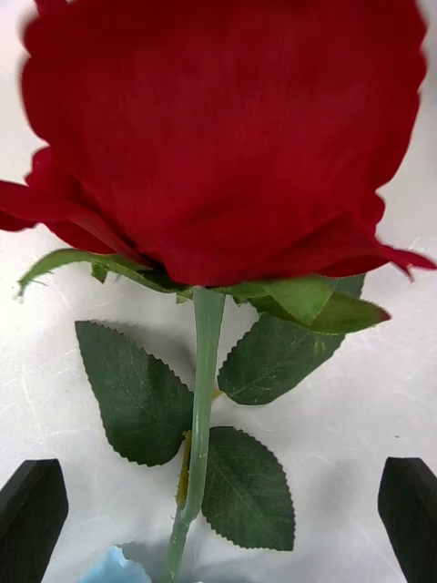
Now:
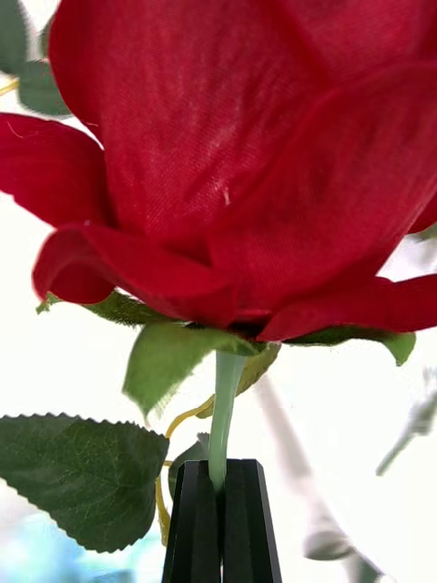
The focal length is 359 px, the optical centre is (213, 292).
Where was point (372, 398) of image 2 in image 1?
out of view
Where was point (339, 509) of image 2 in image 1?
out of view
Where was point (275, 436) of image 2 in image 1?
out of view
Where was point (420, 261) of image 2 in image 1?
out of view
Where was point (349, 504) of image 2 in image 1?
out of view
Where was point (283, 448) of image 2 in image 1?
out of view
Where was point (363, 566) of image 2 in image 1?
out of view
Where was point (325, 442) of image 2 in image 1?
out of view
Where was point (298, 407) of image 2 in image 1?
out of view
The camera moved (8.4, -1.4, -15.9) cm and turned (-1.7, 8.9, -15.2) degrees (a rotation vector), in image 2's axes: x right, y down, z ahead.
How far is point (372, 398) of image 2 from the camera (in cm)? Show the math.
In image 1: out of view, so can't triangulate
Depth: about 30.5 cm
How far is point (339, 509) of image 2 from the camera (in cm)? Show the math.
In image 1: out of view, so can't triangulate
Depth: about 33.2 cm
